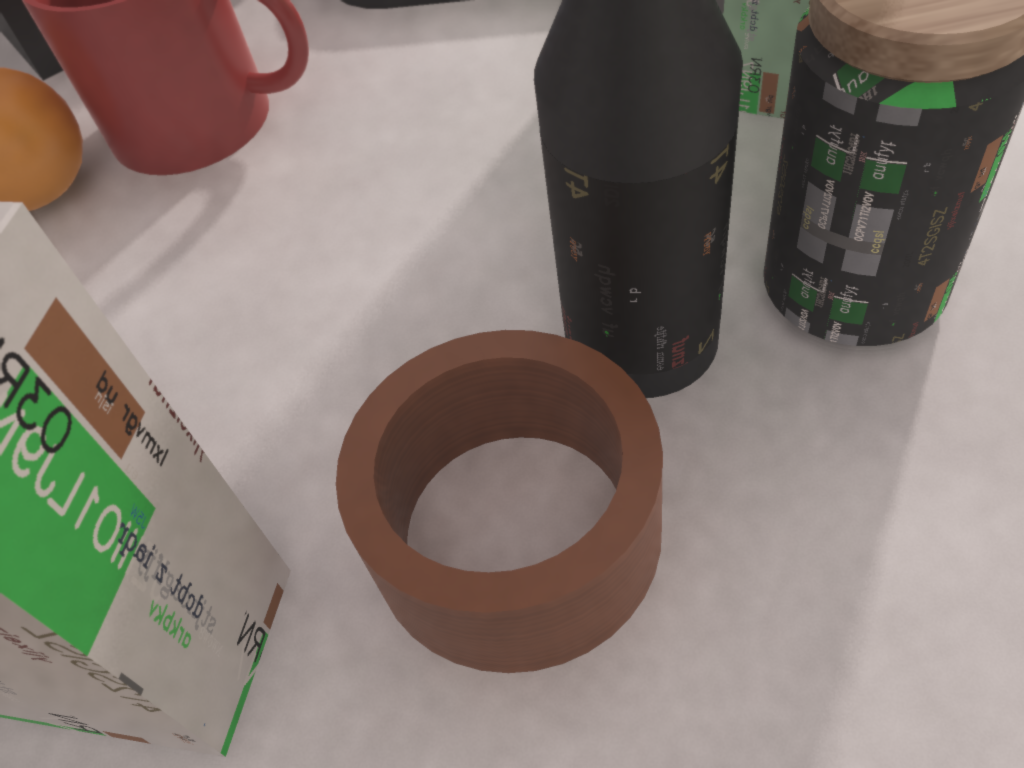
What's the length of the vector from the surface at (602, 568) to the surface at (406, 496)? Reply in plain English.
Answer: That's roughly 3.5 in.
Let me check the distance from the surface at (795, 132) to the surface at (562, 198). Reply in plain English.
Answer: My estimate is 3.1 in.
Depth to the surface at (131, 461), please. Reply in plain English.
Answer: Roughly 8.8 in from the viewpoint.
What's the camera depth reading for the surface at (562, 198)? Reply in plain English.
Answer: About 11.1 in from the camera.
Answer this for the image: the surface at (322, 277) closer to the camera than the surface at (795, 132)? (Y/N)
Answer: N.
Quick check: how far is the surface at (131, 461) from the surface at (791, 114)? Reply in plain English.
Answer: 8.7 in
